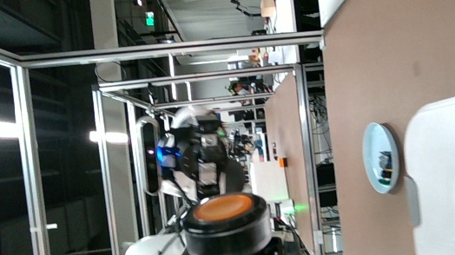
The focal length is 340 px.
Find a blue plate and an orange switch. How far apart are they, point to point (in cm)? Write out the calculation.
Blue plate: at (379, 158), depth: about 87.3 cm
Orange switch: at (228, 229), depth: about 12.1 cm
Difference across the image: about 30.5 cm
Depth difference = 87.3 - 12.1 = 75.2 cm
Total distance = sqrt(difference across the image^2 + depth difference^2) = sqrt(30.5^2 + 75.2^2) = 81.1 cm
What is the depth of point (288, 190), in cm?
294.9
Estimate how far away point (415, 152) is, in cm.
41.7
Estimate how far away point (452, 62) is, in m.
0.566
